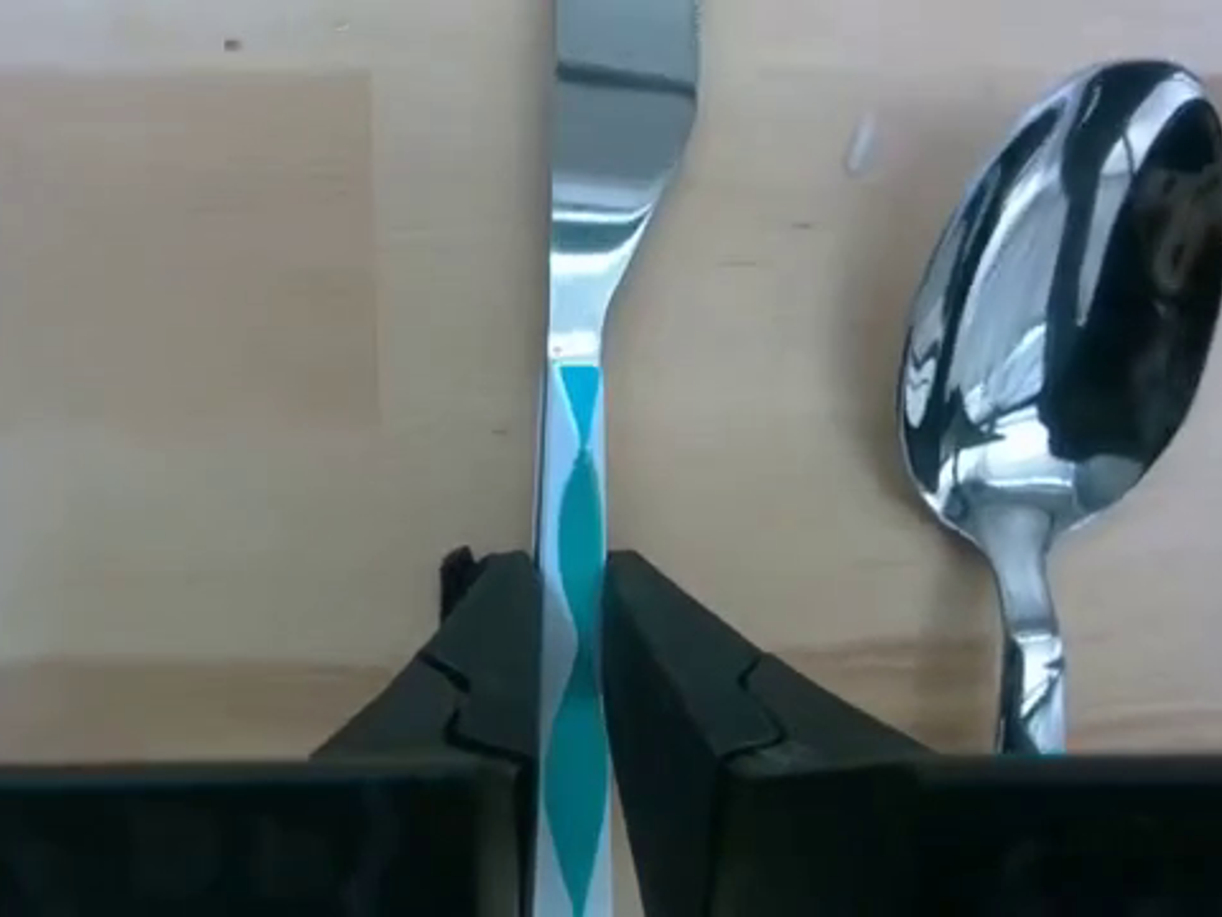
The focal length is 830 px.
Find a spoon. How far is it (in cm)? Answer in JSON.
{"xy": [1062, 255], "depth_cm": 8.9}
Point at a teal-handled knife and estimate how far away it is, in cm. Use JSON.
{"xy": [599, 154], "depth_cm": 10.1}
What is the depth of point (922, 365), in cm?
9.6
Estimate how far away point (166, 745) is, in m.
0.105
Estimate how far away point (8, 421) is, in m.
0.099
